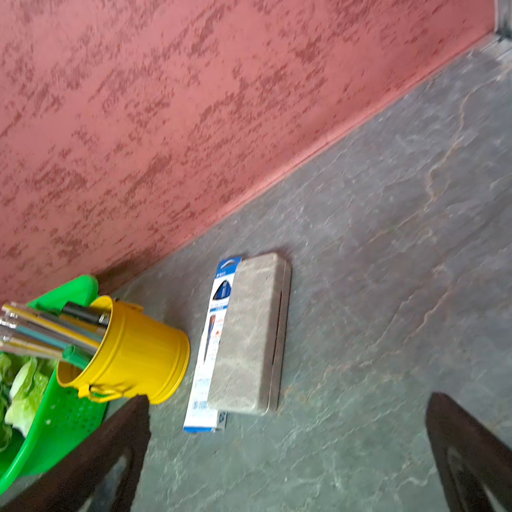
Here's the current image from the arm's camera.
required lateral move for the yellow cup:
left
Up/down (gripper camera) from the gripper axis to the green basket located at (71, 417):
down
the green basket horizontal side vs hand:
left
